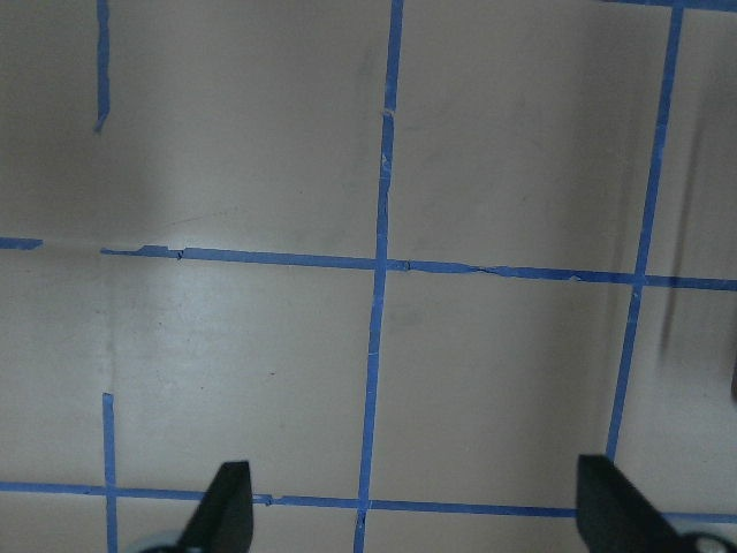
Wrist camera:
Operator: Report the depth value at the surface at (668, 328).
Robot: 19.8 in from the camera.
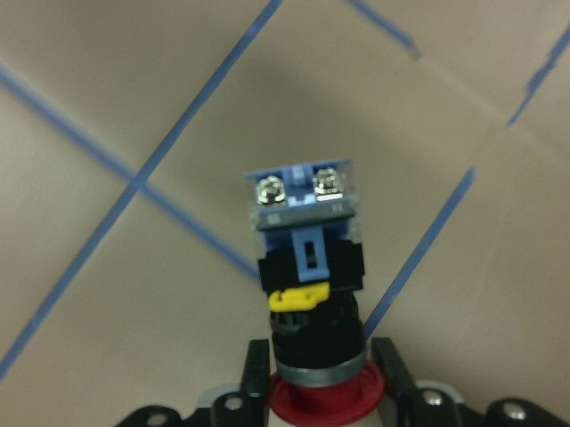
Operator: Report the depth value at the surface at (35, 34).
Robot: 15.2 in from the camera.
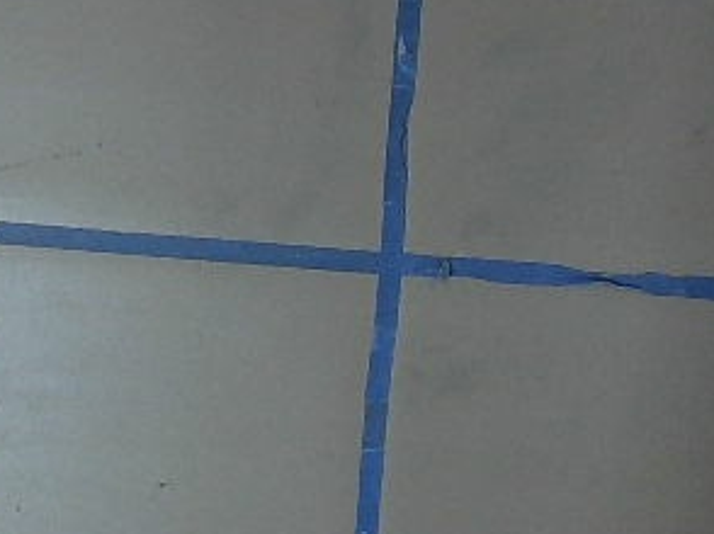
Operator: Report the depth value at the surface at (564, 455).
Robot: 20.4 in from the camera.
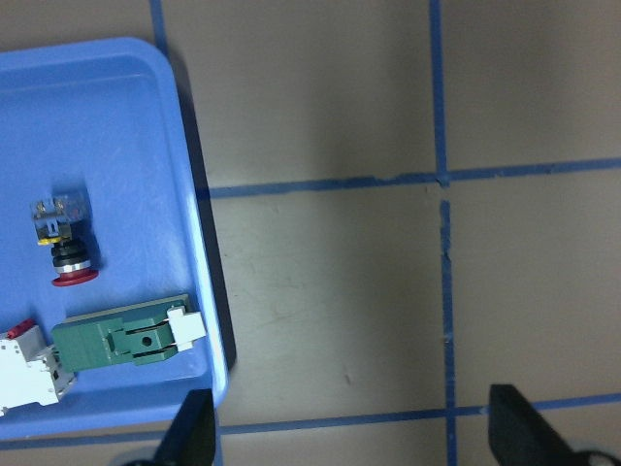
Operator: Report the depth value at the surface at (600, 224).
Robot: 16.9 in from the camera.
